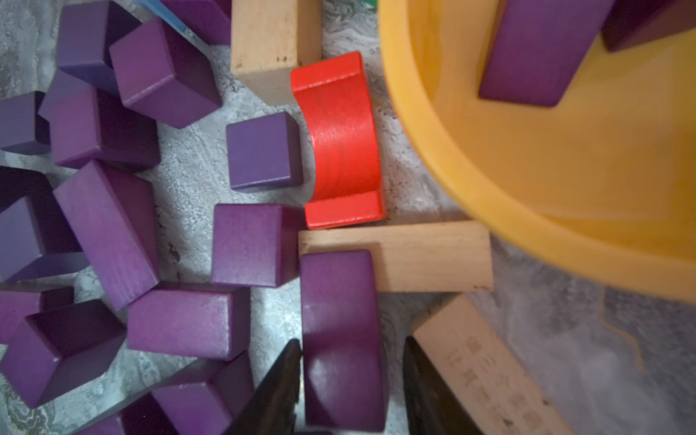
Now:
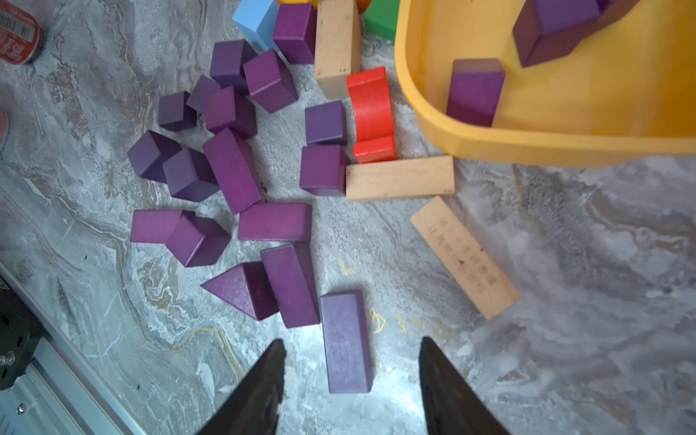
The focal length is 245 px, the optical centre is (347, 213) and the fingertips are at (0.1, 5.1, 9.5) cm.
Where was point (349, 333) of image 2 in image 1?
out of view
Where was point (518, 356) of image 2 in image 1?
out of view
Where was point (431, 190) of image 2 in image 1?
[451, 285]
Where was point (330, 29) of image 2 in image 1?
out of view
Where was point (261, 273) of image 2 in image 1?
[165, 426]
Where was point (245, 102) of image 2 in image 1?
[127, 113]
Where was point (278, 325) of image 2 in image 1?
out of view
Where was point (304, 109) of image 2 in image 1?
[228, 125]
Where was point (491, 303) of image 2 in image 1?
out of view
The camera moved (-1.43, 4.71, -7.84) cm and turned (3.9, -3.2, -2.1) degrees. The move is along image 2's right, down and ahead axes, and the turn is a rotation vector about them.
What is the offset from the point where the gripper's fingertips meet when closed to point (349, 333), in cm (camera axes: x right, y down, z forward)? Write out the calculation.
In image 1: out of view, so can't triangulate
Estimated depth ≈ 16.9 cm
Right of the camera ≈ 0.1 cm
Down from the camera ≈ 7.8 cm
From the fingertips = (right, down, depth) − fingertips = (0.1, 7.8, 16.9) − (0.1, 5.1, 9.5) = (0.0, 2.7, 7.4) cm
Would closing now pinch that exact spot? no
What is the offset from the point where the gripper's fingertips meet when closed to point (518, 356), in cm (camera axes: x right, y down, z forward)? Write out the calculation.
In image 1: out of view, so can't triangulate
Estimated depth ≈ 15.5 cm
Right of the camera ≈ 10.8 cm
Down from the camera ≈ 8.5 cm
From the fingertips = (right, down, depth) − fingertips = (10.8, 8.5, 15.5) − (0.1, 5.1, 9.5) = (10.7, 3.4, 6.0) cm
Would closing now pinch that exact spot? no
